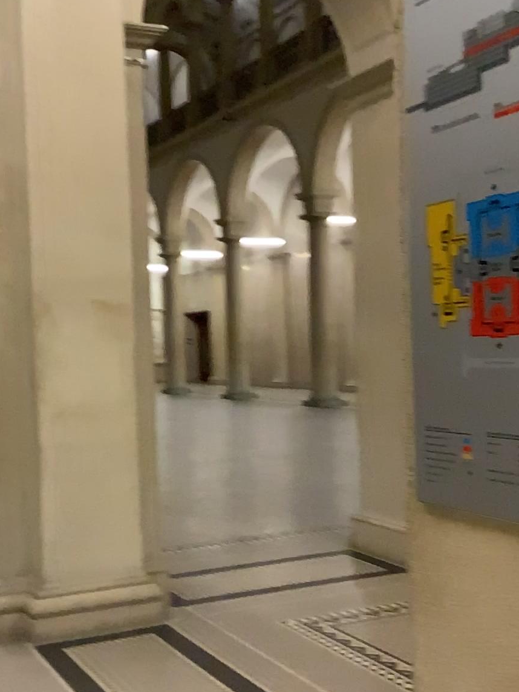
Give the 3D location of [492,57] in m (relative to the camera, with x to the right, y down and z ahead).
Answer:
(0.35, -0.44, 1.51)

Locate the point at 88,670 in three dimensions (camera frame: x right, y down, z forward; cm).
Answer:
(-77, 146, 429)

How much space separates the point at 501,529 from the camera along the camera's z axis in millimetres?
1540

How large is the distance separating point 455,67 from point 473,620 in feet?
2.96

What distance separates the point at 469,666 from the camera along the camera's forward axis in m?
1.62

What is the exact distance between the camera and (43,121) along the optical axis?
4886 millimetres

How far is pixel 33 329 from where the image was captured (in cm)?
481

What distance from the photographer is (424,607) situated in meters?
1.67

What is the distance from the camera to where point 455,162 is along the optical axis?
1.60 m

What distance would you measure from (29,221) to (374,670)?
2695mm

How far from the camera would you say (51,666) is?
4.35 meters

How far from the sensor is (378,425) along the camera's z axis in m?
1.79

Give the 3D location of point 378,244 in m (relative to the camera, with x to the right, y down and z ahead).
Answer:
(0.22, -0.18, 1.77)

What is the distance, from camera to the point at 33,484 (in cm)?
480
